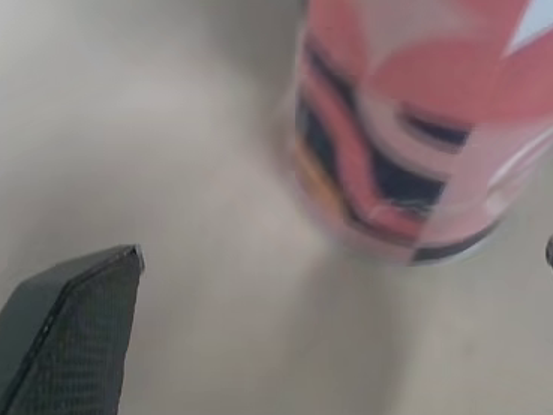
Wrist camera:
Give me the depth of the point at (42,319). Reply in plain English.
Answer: The point at (42,319) has a depth from the camera of 6.8 cm.
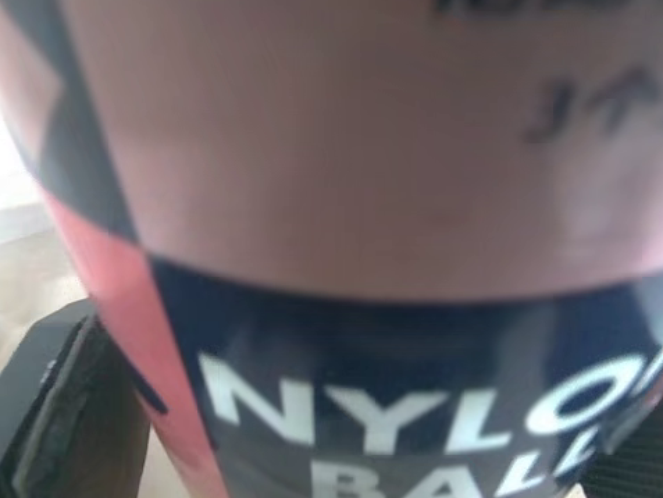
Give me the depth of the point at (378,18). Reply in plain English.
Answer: The point at (378,18) has a depth from the camera of 3.3 cm.
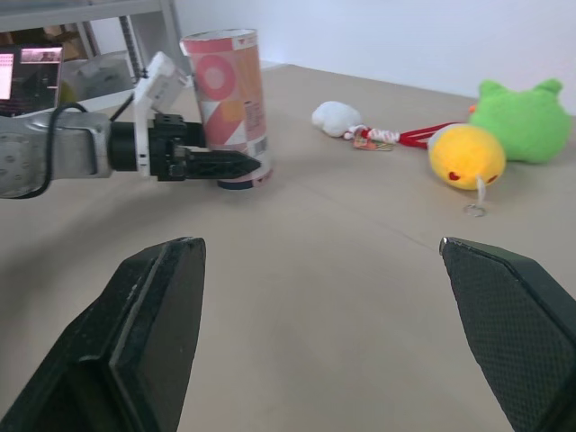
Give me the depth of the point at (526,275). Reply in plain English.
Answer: The point at (526,275) has a depth from the camera of 6.9 cm.
